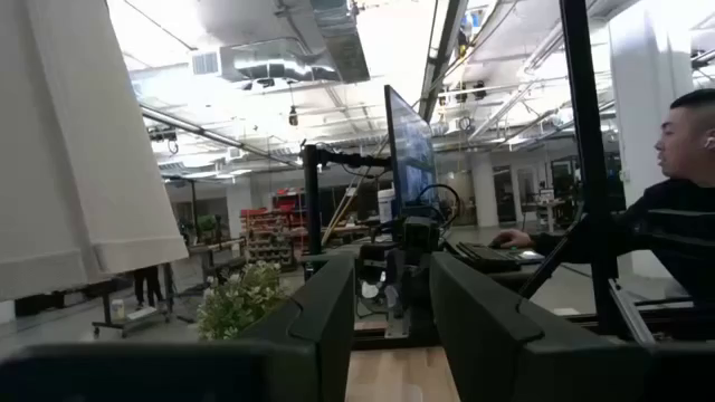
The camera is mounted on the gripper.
Query: How far does the point at column 202, row 26 lie from the point of view of this shot? (Unit: feet)
Result: 10.3 ft
Query: the depth at the point at column 468, row 114? (Unit: feet)
Result: 15.7 ft
Query: What's the depth of the point at column 460, row 87 in this frame? (Unit: feet)
Result: 14.7 ft
Query: Need depth of the point at column 598, row 153 from the camera. (Unit: feet)
Result: 1.9 ft
Query: I'm trying to figure out if the point at column 273, row 96 or the point at column 218, row 72 is closer to the camera. Which?
Result: the point at column 218, row 72
Query: Camera distance of the point at column 256, row 84? (Unit: feet)
Result: 13.5 ft
Query: Please give distance of the point at column 256, row 84 from the point at column 468, row 114. (Unit: feet)
Result: 8.9 ft
